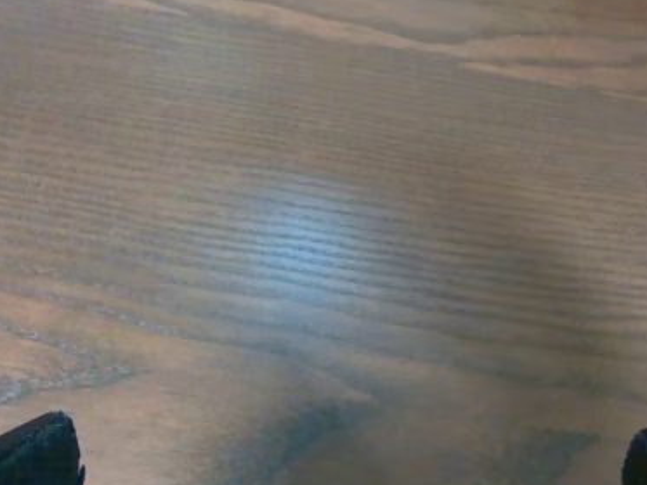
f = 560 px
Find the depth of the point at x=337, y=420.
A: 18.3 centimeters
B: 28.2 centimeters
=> A: 18.3 centimeters
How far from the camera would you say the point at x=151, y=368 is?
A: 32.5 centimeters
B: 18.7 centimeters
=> B: 18.7 centimeters
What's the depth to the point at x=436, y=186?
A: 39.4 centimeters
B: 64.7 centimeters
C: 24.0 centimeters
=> C: 24.0 centimeters
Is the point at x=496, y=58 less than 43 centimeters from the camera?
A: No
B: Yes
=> B: Yes
